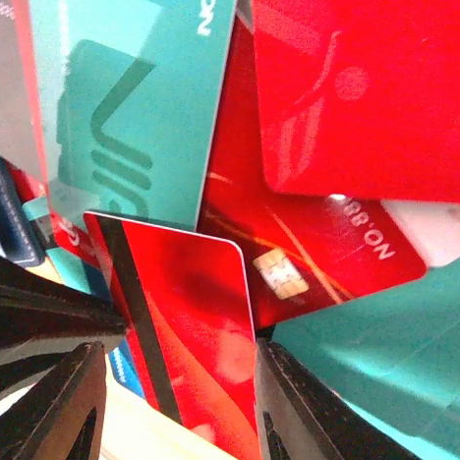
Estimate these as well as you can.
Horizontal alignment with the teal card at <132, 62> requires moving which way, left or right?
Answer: left
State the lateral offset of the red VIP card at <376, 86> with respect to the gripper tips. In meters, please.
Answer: right by 0.03
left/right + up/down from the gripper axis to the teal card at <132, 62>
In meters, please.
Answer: left by 0.01, then up by 0.07
